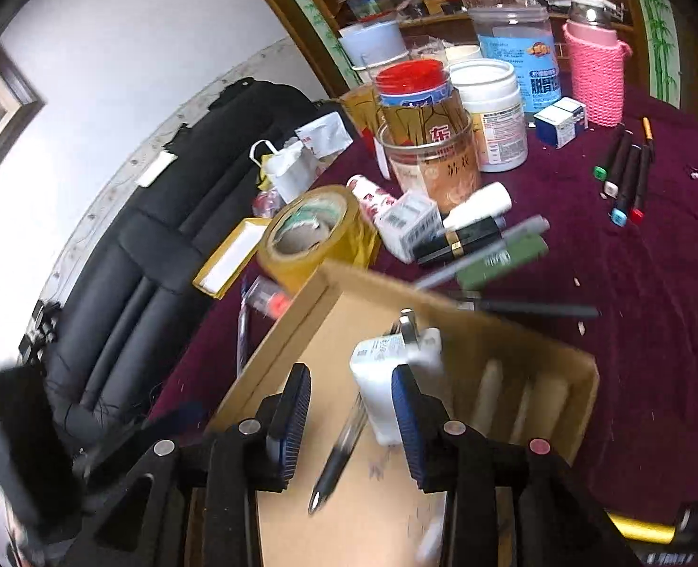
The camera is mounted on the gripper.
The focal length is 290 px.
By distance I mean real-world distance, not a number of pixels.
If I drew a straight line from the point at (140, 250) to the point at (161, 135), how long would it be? Roughly 22.3 inches.
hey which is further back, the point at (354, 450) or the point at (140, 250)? The point at (140, 250).
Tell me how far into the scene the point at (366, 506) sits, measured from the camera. Roughly 5.6 inches.
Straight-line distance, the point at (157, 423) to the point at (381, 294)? Roughly 7.3 inches.
